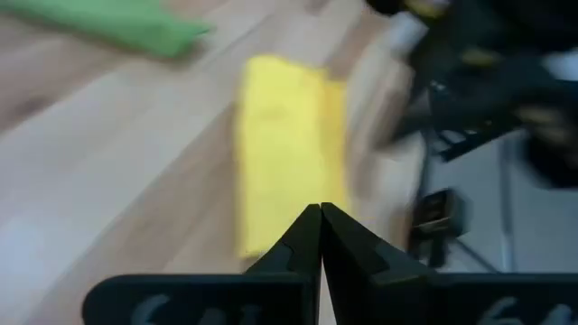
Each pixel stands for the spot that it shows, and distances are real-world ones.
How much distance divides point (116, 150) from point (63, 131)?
0.035 m

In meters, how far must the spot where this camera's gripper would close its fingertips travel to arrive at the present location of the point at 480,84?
0.114

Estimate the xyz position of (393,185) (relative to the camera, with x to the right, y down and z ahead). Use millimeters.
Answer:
(121, 24, 347)

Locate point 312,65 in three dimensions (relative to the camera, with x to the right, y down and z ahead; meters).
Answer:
(0.027, -0.129, 0.377)

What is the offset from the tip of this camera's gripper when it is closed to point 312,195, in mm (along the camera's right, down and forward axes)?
(9, 9, 167)

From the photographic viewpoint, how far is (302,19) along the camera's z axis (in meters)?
0.414

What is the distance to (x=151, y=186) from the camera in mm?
214

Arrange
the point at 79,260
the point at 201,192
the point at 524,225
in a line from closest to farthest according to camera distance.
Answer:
the point at 79,260, the point at 201,192, the point at 524,225

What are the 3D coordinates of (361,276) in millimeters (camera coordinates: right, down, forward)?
(15, 23, 61)

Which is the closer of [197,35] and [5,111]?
[5,111]

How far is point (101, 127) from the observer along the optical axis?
0.216 meters

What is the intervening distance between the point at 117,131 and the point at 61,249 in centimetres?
9.0

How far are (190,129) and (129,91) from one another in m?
0.056

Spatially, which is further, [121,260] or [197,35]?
[197,35]

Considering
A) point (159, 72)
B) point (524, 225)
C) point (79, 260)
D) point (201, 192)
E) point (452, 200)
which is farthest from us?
point (524, 225)

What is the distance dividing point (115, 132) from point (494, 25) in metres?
0.252

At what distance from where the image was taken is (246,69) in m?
0.315

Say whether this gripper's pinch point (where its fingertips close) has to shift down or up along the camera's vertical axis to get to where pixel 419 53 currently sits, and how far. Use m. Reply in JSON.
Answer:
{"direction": "up", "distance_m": 0.086}

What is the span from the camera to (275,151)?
0.278 metres

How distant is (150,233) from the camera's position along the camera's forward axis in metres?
0.200

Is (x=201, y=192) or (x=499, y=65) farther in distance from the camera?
(x=201, y=192)

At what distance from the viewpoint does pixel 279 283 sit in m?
0.034

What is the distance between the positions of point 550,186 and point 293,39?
31.2 centimetres

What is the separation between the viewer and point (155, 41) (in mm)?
270

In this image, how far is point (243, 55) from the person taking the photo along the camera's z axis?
0.322 metres

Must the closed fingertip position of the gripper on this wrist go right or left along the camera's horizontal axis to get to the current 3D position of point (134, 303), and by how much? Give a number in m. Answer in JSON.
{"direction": "left", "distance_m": 0.029}

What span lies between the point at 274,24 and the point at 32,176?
0.999 feet
